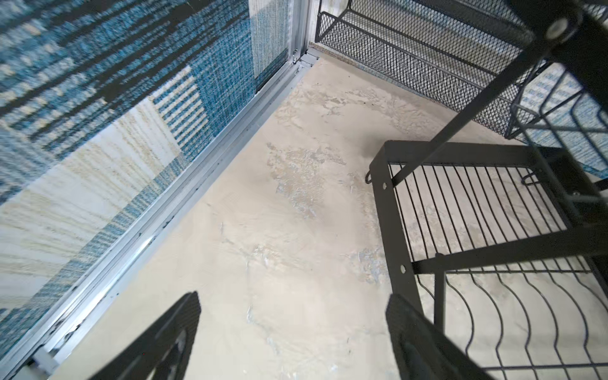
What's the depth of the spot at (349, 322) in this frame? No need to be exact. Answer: ~10 inches
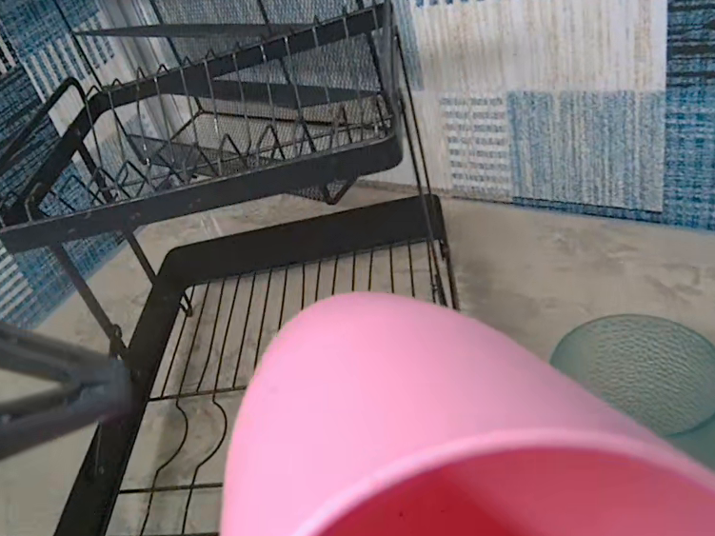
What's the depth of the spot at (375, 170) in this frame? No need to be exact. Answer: ~14 inches
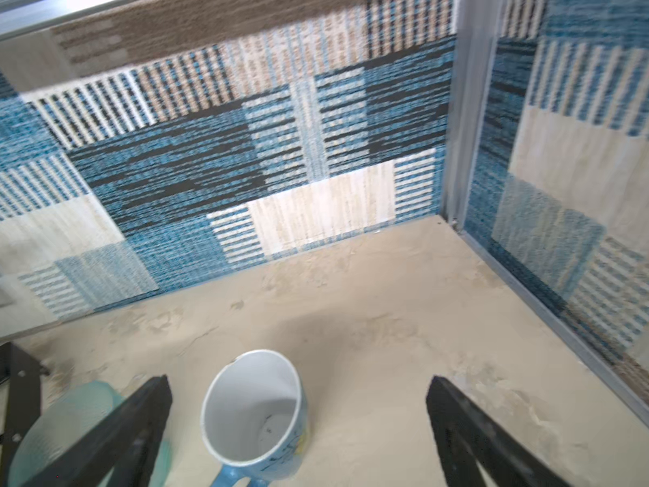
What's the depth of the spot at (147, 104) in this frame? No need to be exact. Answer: ~13 inches
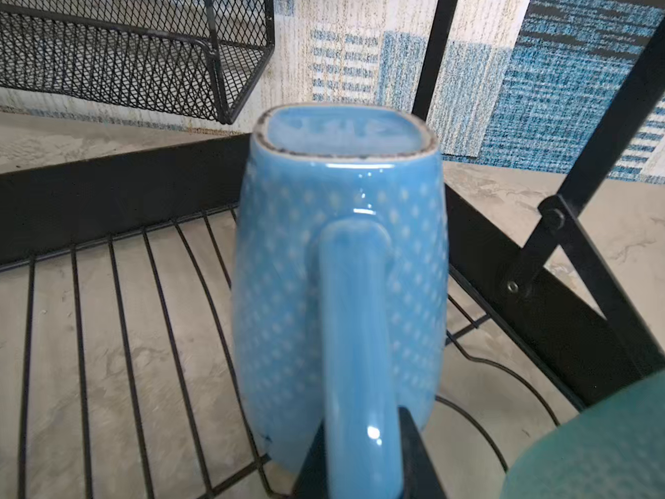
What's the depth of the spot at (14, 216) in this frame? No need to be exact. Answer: ~8 inches
